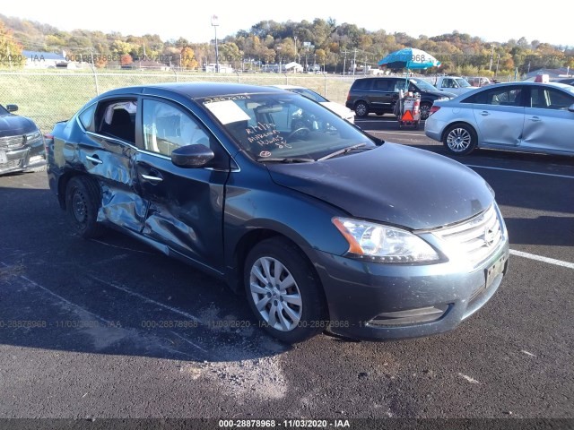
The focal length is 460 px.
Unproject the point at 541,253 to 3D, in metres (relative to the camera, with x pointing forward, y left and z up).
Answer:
(4.53, -2.53, -0.39)

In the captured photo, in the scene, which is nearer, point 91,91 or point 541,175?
point 541,175

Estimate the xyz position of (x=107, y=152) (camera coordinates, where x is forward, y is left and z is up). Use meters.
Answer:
(4.41, 1.74, 0.60)

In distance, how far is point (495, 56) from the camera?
240ft

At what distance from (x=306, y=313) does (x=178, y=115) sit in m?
1.95

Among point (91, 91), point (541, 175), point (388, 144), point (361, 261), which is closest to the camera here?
point (361, 261)

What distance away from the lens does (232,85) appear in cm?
426

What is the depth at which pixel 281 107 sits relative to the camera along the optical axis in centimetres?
400

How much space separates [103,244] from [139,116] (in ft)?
5.46

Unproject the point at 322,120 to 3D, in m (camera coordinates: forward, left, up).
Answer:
(4.11, -0.32, 0.85)

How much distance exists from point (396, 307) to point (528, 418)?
876mm

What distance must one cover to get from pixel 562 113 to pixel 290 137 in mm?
7175

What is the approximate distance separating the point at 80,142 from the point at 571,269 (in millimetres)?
4959

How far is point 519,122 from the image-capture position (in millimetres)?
8938

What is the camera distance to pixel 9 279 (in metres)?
4.12

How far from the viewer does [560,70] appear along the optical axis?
149 ft

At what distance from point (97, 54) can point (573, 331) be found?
80.1 meters

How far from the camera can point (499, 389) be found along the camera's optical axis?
8.66ft

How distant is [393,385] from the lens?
271 cm

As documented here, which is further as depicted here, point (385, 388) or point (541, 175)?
point (541, 175)

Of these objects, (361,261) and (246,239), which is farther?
(246,239)

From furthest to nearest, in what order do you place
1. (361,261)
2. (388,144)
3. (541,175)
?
(541,175)
(388,144)
(361,261)

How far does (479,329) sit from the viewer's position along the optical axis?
127 inches
